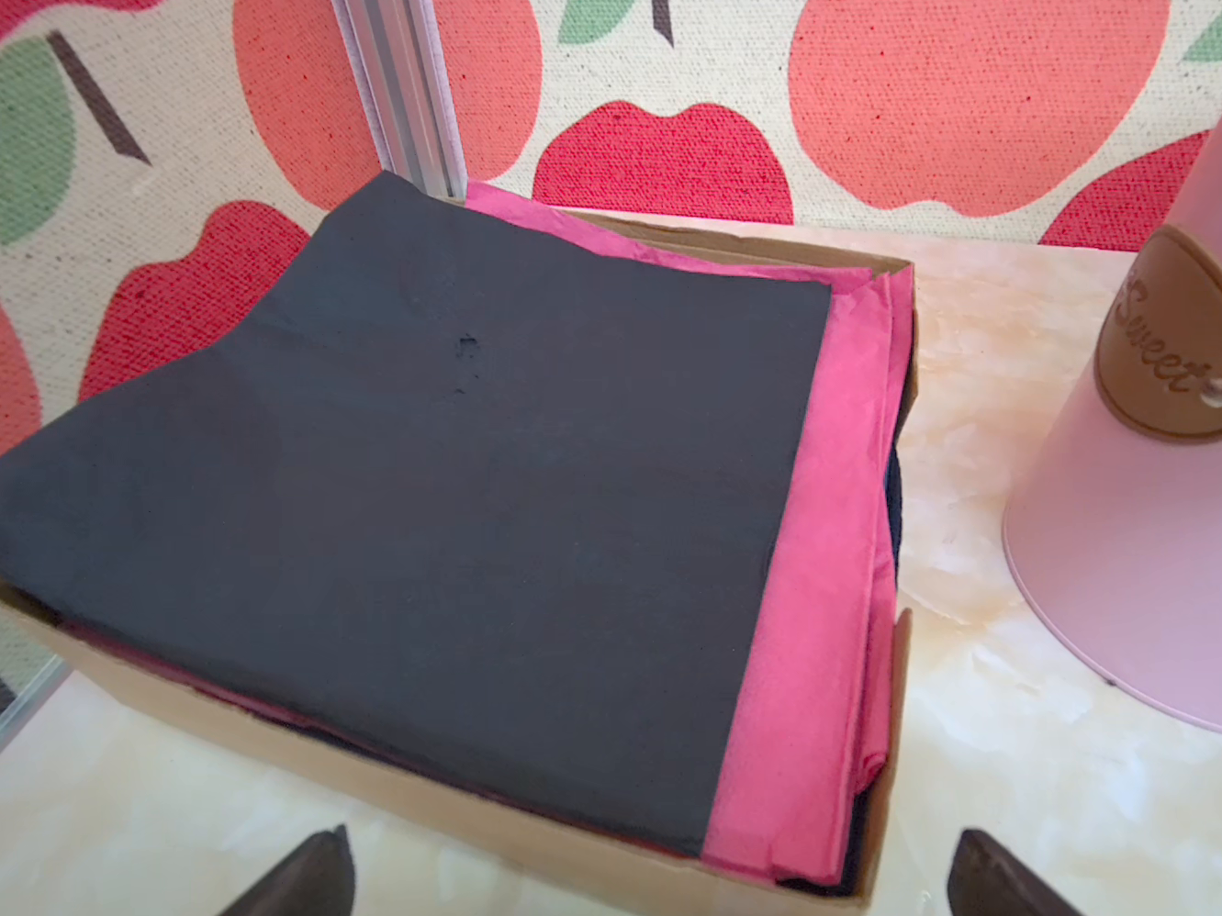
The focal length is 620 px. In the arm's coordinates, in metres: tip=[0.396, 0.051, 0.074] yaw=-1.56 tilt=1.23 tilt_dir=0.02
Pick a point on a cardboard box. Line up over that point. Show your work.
Cardboard box: pixel (639, 875)
Spot straight below the gripper: (647, 903)
Offset right in the image ~ -0.001 m
Offset up in the image ~ 0.005 m
Image right, in the arm's axes = (cos(yaw), sin(yaw)) = (cos(-1.56), sin(-1.56)) = (0.011, -1.000)
Image up, in the arm's axes = (-sin(yaw), cos(yaw)) = (1.000, 0.011)
Move = offset right * image right + offset up * image up = -0.001 * (0.011, -1.000) + 0.005 * (1.000, 0.011) = (0.005, 0.001) m
New position = tip + move = (0.396, 0.051) + (0.005, 0.001) = (0.401, 0.052) m
Distance to move = sqrt(0.005**2 + 0.001**2) = 0.005 m
Lined up to begin with (within 0.02 m)? 0.005 < 0.02, so yes
